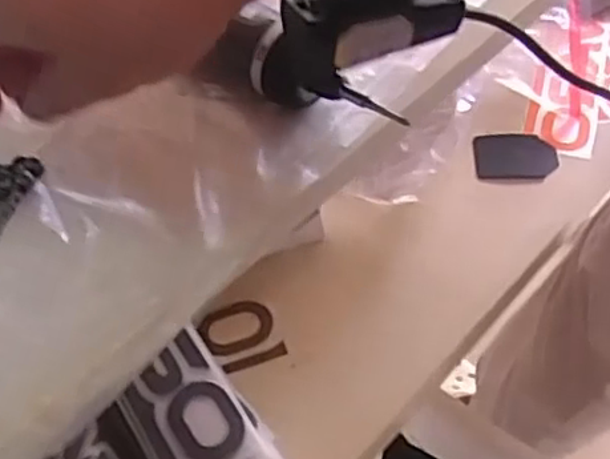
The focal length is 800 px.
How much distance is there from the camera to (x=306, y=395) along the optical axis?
687 mm

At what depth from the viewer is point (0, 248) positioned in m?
0.314

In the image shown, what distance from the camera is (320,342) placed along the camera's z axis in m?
0.707

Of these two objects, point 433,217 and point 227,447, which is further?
point 433,217

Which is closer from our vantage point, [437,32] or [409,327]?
[437,32]

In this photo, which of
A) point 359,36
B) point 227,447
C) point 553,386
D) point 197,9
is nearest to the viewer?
point 197,9

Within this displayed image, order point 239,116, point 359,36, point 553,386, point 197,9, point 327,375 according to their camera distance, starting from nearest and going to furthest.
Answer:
1. point 197,9
2. point 359,36
3. point 239,116
4. point 327,375
5. point 553,386

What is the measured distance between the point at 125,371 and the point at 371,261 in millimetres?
478

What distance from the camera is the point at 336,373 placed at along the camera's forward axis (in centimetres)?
69.7

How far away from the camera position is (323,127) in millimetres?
348

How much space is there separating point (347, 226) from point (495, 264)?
0.147m

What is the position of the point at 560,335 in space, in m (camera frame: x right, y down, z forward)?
(0.238, 0.099, 0.754)

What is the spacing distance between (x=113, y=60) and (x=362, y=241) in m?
0.491

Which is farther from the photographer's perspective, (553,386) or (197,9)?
(553,386)

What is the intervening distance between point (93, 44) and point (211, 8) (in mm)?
45

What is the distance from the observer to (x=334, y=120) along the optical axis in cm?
34.9

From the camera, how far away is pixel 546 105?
0.874 meters

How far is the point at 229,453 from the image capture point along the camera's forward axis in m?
0.603

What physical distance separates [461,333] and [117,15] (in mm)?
501

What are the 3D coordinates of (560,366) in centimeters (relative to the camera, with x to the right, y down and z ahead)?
(23.8, 12.7, 75.5)

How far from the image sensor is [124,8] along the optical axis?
27.4 centimetres

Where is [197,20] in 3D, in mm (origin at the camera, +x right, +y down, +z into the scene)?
(-38, -74, 278)

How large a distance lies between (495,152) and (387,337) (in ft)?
0.799
